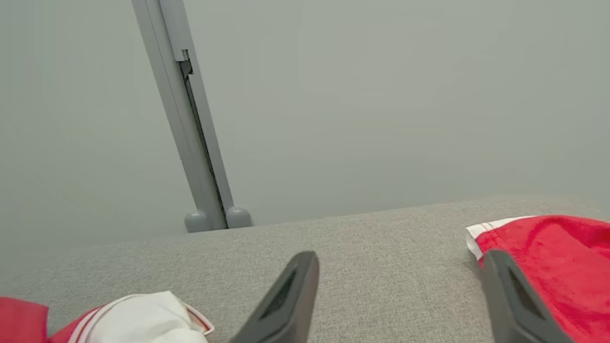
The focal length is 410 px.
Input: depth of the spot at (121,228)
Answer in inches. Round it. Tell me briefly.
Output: 30 inches, roughly.
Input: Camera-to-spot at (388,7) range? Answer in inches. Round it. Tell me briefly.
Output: Estimated at 24 inches.
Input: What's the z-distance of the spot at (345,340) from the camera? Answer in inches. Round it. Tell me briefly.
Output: Depth: 10 inches.
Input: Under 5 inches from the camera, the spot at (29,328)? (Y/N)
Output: N
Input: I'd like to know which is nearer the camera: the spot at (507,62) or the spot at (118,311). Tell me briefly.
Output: The spot at (118,311).
